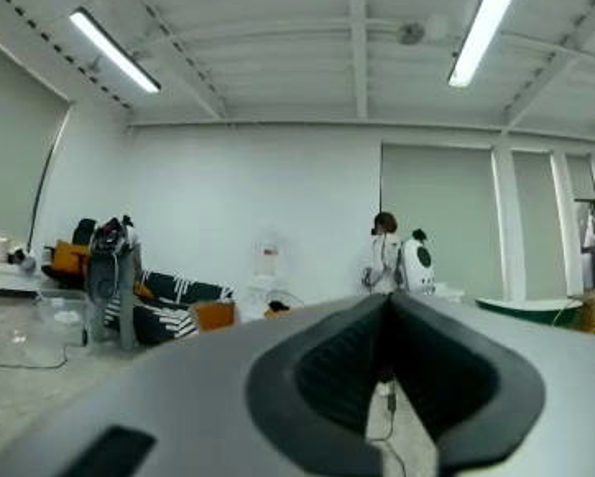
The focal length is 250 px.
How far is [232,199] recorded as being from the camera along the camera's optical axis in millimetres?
3087

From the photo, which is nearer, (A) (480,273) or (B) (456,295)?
(B) (456,295)

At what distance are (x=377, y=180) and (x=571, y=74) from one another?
246.4cm

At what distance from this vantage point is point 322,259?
9.016ft

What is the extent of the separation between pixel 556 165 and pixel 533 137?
1.729 feet

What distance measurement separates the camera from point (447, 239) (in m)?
2.474

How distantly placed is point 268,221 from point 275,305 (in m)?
0.979

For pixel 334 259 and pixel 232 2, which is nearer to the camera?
pixel 232 2

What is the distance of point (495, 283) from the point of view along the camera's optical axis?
2280 millimetres

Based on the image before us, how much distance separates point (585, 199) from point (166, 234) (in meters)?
5.787

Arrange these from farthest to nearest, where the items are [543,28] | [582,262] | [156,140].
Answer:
[156,140]
[582,262]
[543,28]

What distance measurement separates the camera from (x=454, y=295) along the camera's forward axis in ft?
6.356

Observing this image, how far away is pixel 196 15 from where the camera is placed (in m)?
1.606

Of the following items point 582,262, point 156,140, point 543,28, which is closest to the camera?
point 543,28

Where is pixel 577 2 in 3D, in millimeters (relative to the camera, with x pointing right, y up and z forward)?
(1807, 1566, 443)

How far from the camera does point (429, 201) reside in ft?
8.396

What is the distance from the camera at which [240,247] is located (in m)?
3.003

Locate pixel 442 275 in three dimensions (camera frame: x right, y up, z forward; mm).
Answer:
(1549, -481, 2464)

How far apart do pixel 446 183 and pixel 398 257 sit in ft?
4.656

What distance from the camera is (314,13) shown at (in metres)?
1.410

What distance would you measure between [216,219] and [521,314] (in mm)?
3323

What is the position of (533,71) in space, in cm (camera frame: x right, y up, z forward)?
(212.7, 150.3, 124.7)

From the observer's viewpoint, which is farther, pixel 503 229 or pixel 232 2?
pixel 503 229
